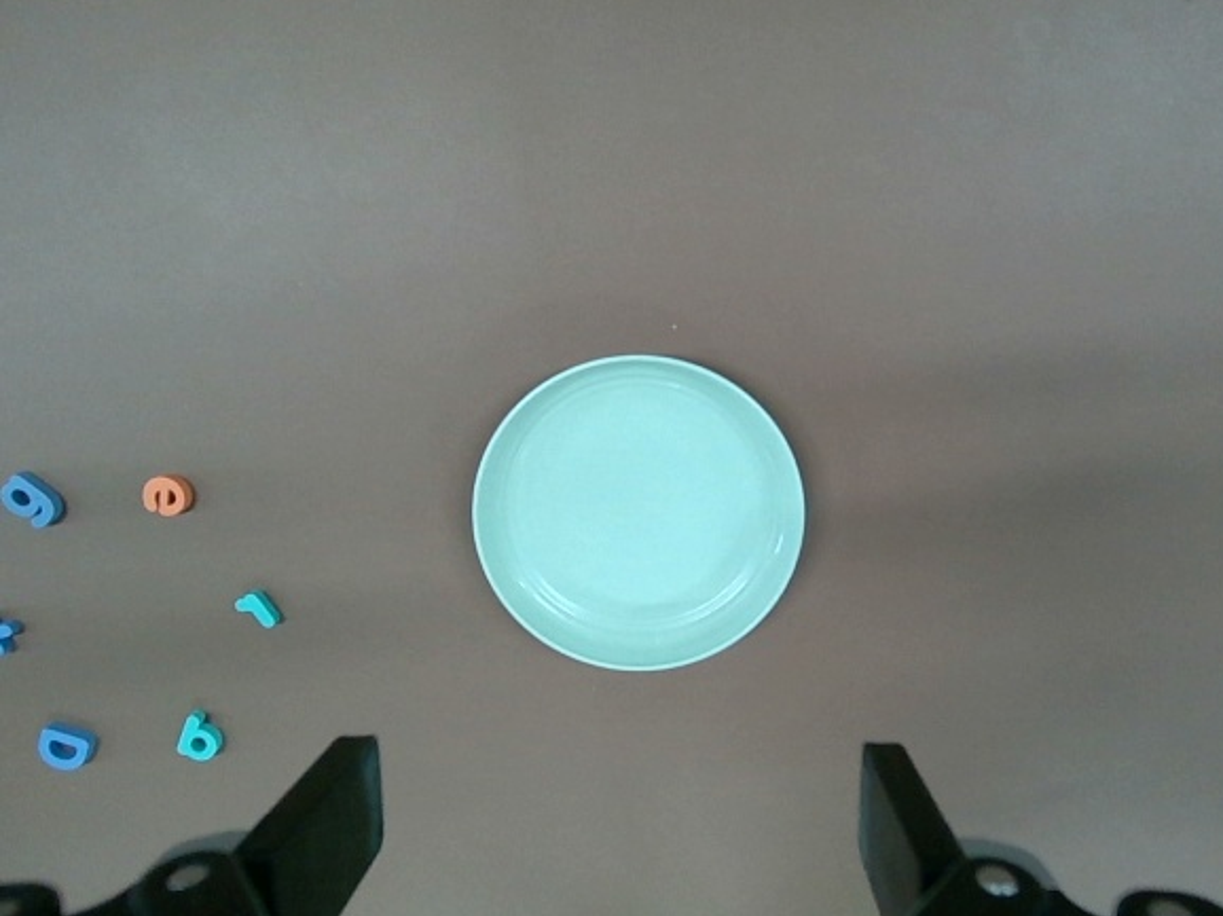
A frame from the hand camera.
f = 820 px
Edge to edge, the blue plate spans 19.8 cm.
